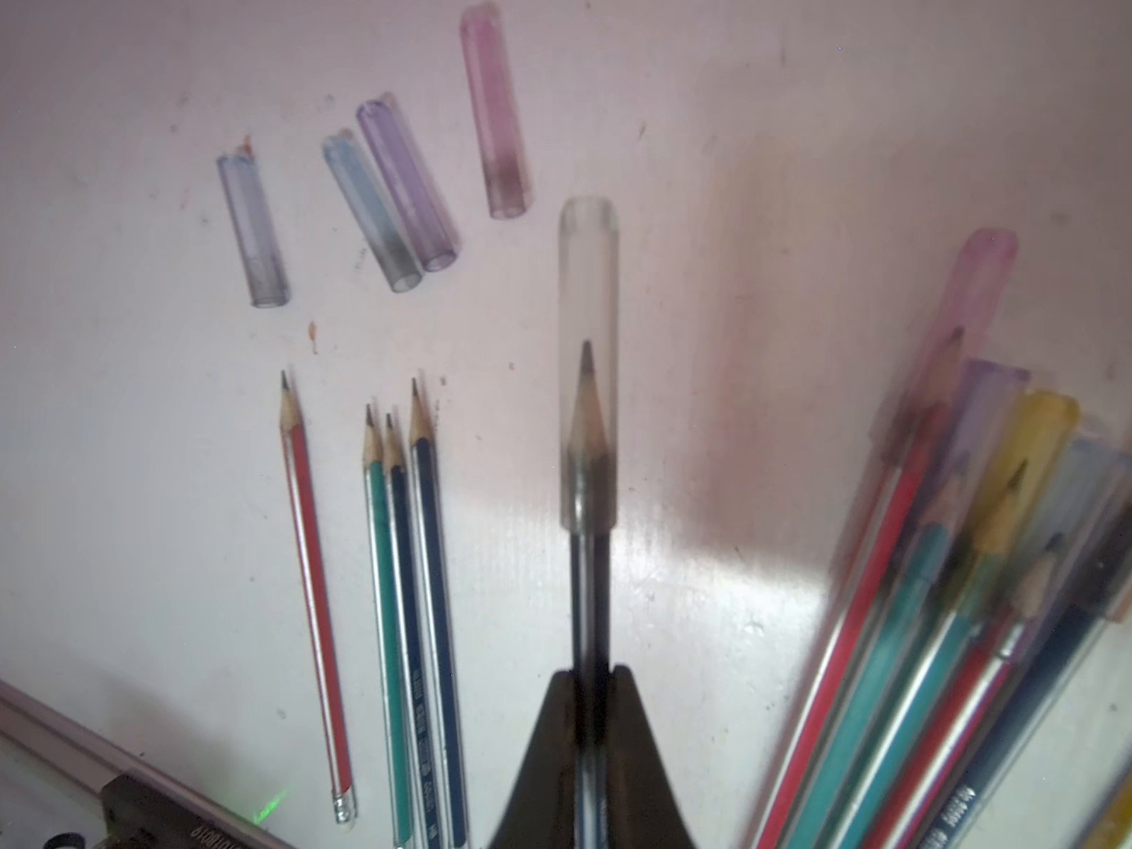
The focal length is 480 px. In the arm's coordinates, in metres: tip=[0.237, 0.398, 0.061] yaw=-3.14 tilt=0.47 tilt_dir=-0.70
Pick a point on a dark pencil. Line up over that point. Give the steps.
Dark pencil: at (592, 588)
Going straight down, the gripper lands at: (660, 583)
Gap right in the image: about 0.001 m
Gap up in the image: about 0.025 m
Image right, in the arm's axes = (cos(yaw), sin(yaw)) = (cos(-3.14), sin(-3.14)) = (-1.000, -0.002)
Image up, in the arm's axes = (-sin(yaw), cos(yaw)) = (0.002, -1.000)
Move = gap right * image right + gap up * image up = 0.001 * (-1.000, -0.002) + 0.025 * (0.002, -1.000) = (-0.001, -0.025) m
Target = tip + move = (0.237, 0.398) + (-0.001, -0.025) = (0.236, 0.373) m
Distance to move = sqrt((-0.001)^2 + (-0.025)^2) = 0.025 m
Lined up to begin with (within 0.02 m)? 0.025 >= 0.02, so no
